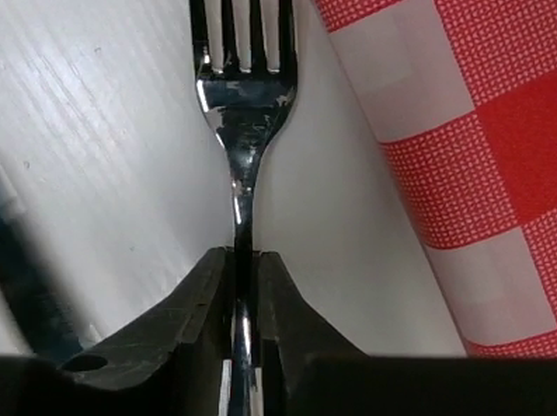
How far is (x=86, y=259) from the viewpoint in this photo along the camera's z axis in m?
0.155

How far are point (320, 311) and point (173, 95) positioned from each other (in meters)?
0.072

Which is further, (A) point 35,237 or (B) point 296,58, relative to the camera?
(A) point 35,237

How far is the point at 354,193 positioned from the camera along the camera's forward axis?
146 millimetres

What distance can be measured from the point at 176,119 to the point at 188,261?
0.040m

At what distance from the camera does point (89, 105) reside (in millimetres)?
141

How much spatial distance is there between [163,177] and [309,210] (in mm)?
40

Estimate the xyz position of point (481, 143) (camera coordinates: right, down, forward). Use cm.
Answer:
(4.5, -1.4, 12.4)

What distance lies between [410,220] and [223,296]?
2.01 inches

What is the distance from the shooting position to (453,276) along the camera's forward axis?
13.5cm

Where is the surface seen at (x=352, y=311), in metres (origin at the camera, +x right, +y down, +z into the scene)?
(0.021, 0.029, 0.157)

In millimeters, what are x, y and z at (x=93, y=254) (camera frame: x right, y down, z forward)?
(-52, 13, 155)

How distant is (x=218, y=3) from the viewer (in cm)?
13.0

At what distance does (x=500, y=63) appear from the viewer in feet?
0.397

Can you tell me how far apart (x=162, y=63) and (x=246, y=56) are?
0.86 inches

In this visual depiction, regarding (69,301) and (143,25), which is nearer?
(143,25)

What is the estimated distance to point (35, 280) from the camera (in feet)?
0.519

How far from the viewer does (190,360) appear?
0.086 meters

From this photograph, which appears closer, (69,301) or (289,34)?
(289,34)

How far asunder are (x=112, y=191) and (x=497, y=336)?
0.346ft

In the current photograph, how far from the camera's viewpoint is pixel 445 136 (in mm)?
123
